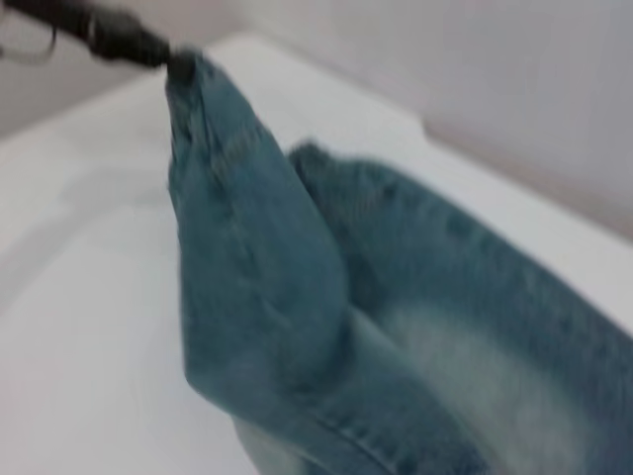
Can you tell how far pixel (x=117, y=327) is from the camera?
Around 48.8 cm

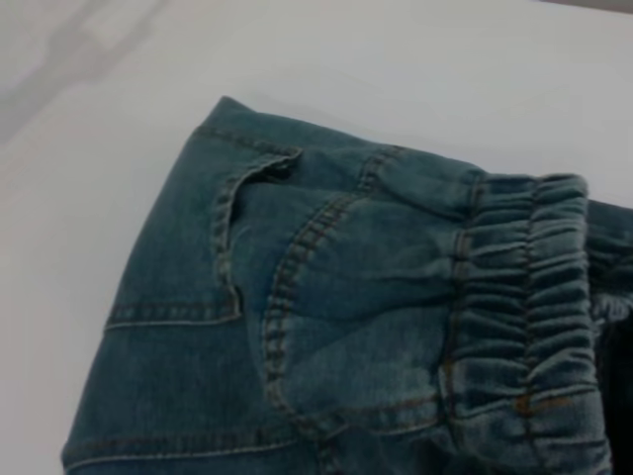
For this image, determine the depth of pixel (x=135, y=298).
Around 27.8 cm

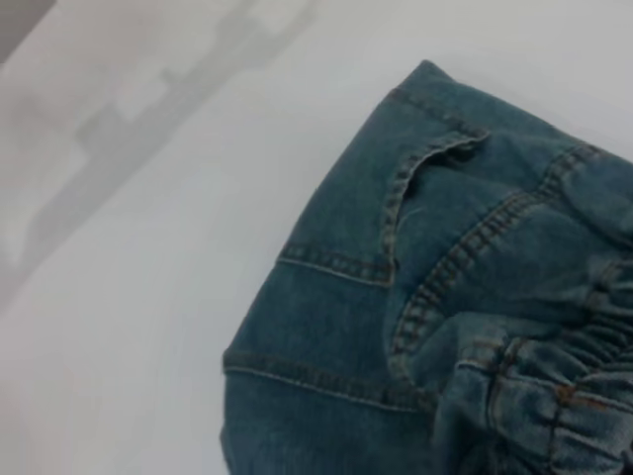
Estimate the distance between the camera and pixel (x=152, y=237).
Around 41.3 cm

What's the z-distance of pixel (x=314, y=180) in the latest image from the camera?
Around 37.0 cm

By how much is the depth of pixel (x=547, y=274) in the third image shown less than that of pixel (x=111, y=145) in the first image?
47.7 cm

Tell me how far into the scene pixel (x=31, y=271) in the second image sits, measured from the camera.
Around 35.9 cm

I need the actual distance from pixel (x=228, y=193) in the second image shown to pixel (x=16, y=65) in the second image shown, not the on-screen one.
Around 30.5 cm

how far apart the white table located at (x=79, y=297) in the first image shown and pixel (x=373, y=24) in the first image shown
Around 40.2 cm

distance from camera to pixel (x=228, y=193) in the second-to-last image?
Around 28.3 cm

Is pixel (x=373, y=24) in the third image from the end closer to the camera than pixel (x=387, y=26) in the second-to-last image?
No

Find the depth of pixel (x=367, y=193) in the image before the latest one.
Around 26.9 cm

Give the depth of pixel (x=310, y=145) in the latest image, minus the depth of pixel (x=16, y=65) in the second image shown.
-9.5 cm

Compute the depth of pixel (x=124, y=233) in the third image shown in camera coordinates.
Around 43.0 cm

